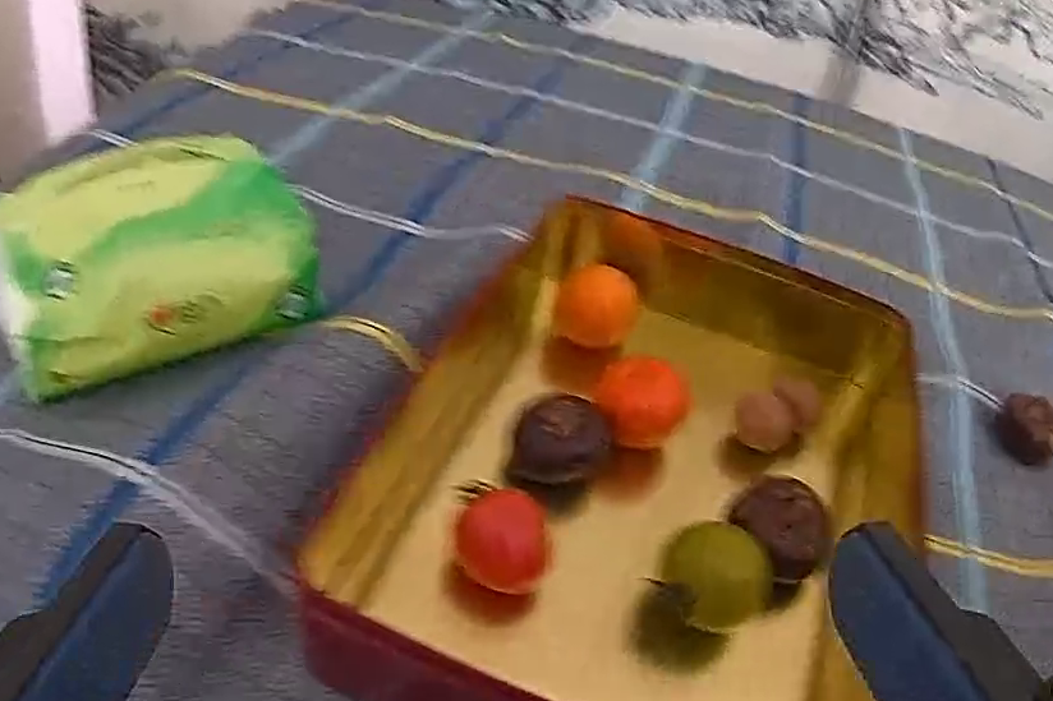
point-to-point distance the green packet at (141, 256)–the orange at (596, 307) - 7 inches
range to the dark brown round fruit at (1029, 423) - 13 inches
depth reading for the green packet - 11 inches
